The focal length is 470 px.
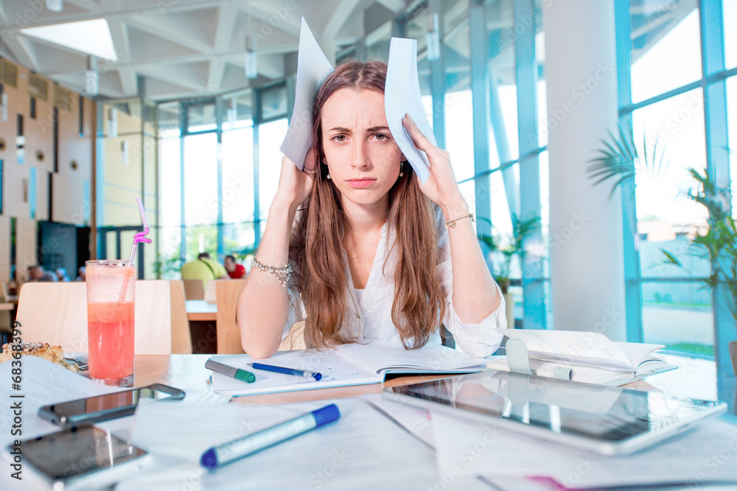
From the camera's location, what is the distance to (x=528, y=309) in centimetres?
543

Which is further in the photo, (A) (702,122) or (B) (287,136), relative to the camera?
(A) (702,122)

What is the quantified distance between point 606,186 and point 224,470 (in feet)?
13.9

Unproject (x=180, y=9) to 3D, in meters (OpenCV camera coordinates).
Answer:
(-3.25, -4.07, 8.13)

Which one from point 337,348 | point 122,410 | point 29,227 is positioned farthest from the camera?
point 29,227

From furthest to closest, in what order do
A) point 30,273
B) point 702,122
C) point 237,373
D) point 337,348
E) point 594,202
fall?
point 30,273 → point 594,202 → point 702,122 → point 337,348 → point 237,373

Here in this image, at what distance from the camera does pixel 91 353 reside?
2.59 feet

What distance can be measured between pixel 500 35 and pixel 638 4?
2020 mm

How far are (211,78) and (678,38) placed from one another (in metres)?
9.20

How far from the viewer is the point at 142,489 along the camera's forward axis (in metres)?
0.39

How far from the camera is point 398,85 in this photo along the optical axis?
1.05 meters

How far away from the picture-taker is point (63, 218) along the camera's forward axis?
32.8 feet

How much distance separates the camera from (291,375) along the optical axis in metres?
0.83

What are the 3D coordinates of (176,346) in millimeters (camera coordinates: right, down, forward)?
(-909, 478, 2234)

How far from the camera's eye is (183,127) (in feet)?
37.0

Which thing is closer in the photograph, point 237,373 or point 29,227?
point 237,373

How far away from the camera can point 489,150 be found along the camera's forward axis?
20.0ft

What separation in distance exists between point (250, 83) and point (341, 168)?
33.2 feet

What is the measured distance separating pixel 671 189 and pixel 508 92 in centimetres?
272

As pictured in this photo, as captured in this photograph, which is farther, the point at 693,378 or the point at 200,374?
the point at 693,378

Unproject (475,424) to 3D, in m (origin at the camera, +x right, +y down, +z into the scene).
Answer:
(0.12, 0.20, 0.52)

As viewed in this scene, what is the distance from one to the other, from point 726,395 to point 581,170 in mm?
2004

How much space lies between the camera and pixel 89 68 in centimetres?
639
